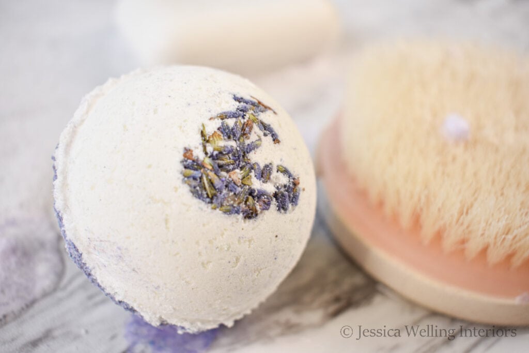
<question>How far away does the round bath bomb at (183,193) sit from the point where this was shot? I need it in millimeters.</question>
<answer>149 mm.</answer>
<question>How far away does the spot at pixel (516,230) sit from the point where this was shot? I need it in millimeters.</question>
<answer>173 mm.</answer>
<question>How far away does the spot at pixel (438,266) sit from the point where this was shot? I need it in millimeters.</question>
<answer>181 mm.</answer>
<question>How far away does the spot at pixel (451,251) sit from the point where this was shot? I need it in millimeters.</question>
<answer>183 mm.</answer>
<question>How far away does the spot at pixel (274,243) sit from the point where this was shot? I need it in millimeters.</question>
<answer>161 mm.</answer>
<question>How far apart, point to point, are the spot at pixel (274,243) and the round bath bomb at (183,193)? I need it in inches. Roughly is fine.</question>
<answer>1 in.</answer>
